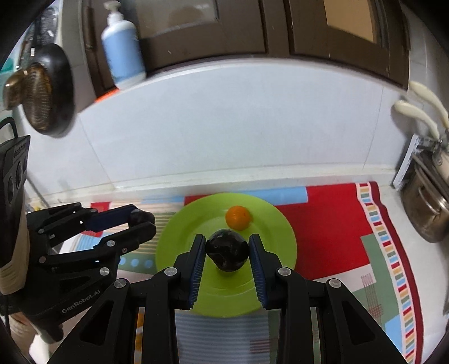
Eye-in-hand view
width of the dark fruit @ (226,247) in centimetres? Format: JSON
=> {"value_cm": 2.6}
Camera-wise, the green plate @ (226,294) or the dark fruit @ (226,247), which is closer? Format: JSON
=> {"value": "dark fruit"}
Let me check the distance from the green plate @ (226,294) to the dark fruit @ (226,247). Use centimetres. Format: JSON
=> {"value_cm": 13.9}
